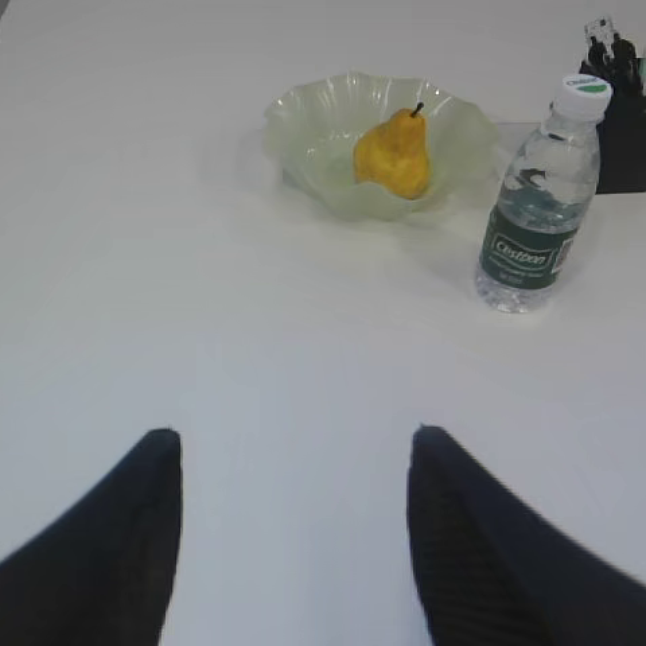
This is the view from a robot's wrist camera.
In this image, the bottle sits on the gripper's right.
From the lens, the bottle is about 17.3 inches away.
